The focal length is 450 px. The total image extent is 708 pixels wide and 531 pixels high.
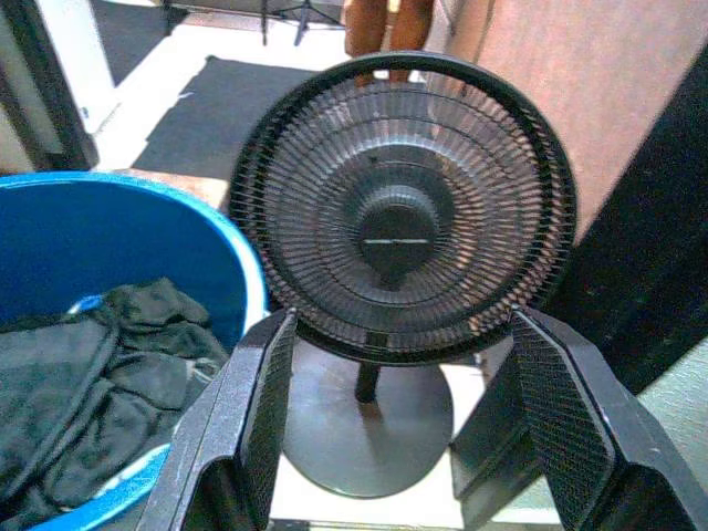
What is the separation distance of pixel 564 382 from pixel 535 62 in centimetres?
76.6

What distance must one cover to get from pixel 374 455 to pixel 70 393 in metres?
0.517

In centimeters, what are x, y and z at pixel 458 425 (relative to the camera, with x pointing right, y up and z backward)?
(18.4, -30.7, -82.1)

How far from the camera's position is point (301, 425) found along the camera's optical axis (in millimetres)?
766

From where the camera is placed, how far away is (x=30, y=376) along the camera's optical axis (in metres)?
0.356

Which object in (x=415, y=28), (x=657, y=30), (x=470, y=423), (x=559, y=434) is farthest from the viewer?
(x=415, y=28)

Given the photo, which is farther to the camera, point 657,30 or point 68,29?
point 68,29

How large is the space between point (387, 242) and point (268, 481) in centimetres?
36.9

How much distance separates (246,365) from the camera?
0.084m

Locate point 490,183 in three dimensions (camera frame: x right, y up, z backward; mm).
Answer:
(125, 71, -423)

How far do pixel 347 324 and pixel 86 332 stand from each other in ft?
0.843

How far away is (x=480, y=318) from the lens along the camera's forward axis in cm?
49.2

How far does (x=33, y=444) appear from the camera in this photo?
327mm

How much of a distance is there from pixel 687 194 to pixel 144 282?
47.4 centimetres

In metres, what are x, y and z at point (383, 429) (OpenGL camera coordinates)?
(0.043, -0.298, -0.776)

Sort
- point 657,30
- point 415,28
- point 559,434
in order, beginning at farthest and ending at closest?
point 415,28 > point 657,30 > point 559,434

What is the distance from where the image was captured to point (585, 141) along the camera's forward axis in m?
0.552

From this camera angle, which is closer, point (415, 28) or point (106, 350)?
point (106, 350)

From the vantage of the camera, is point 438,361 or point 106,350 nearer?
point 106,350

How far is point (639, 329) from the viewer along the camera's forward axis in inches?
13.80

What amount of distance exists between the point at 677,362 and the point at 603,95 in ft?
1.088

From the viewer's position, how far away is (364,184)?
0.432 meters

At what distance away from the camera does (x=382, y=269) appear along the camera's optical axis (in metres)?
0.462
